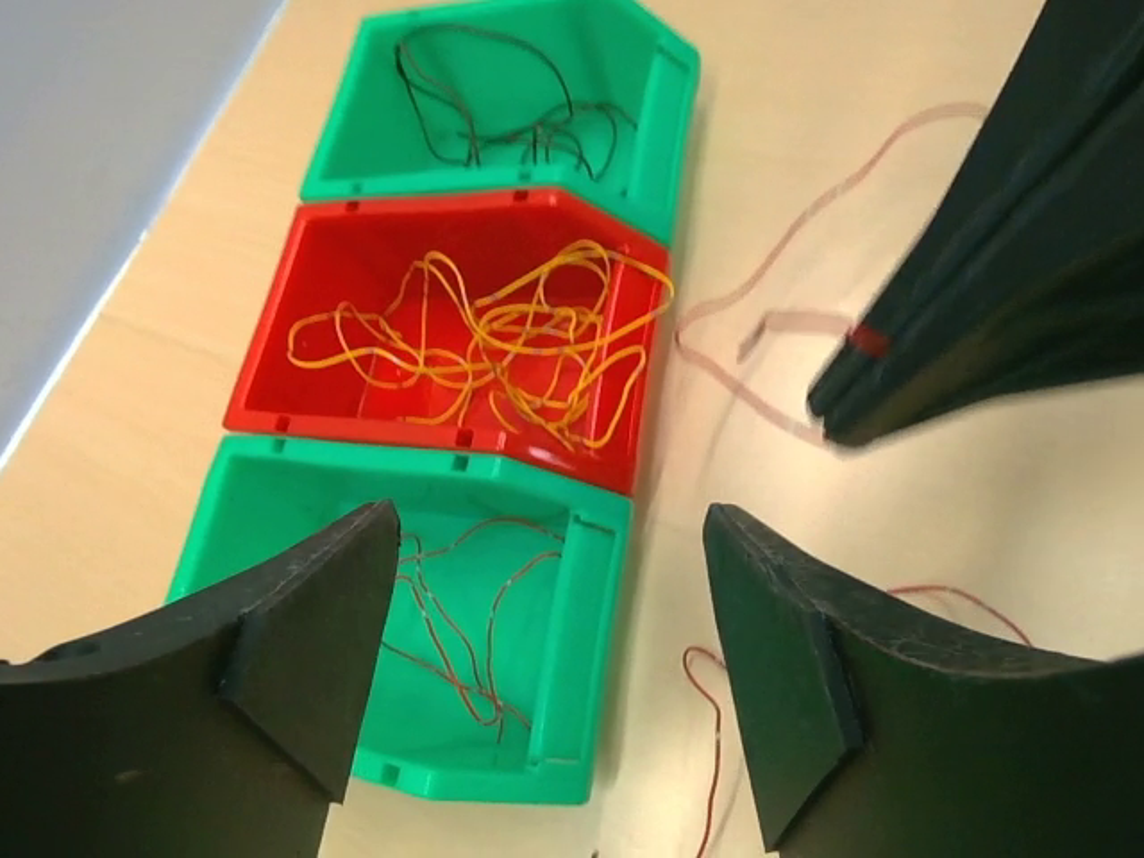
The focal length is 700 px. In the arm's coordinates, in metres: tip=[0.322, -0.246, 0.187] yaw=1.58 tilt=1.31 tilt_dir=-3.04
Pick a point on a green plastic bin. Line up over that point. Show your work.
Green plastic bin: at (272, 490)
Where the gripper would land: (697, 625)
Offset right in the picture ≈ -0.183 m
Offset up in the picture ≈ 0.062 m
Picture right, in the arm's axes = (cos(yaw), sin(yaw)) = (cos(1.58), sin(1.58)) = (-0.009, 1.000)
Picture up, in the arm's axes = (-sin(yaw), cos(yaw)) = (-1.000, -0.009)
Move = offset right × picture right + offset up × picture up = -0.183 × (-0.009, 1.000) + 0.062 × (-1.000, -0.009) = (-0.060, -0.184) m
Goal = tip + move = (0.322, -0.246) + (-0.060, -0.184) = (0.262, -0.430) m
Length of the move = √((-0.060)² + (-0.184)²) = 0.194 m
Lined up before moving (within 0.02 m)? 0.194 ≥ 0.02, so no
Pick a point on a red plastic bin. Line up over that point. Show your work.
Red plastic bin: at (347, 251)
Where the gripper would land: (697, 625)
Offset right in the picture ≈ -0.151 m
Offset up in the picture ≈ 0.181 m
Picture right, in the arm's axes = (cos(yaw), sin(yaw)) = (cos(1.58), sin(1.58)) = (-0.009, 1.000)
Picture up, in the arm's axes = (-sin(yaw), cos(yaw)) = (-1.000, -0.009)
Move = offset right × picture right + offset up × picture up = -0.151 × (-0.009, 1.000) + 0.181 × (-1.000, -0.009) = (-0.180, -0.153) m
Goal = tip + move = (0.322, -0.246) + (-0.180, -0.153) = (0.142, -0.399) m
Length of the move = √((-0.180)² + (-0.153)²) = 0.236 m
Lined up before moving (within 0.02 m)? 0.236 ≥ 0.02, so no
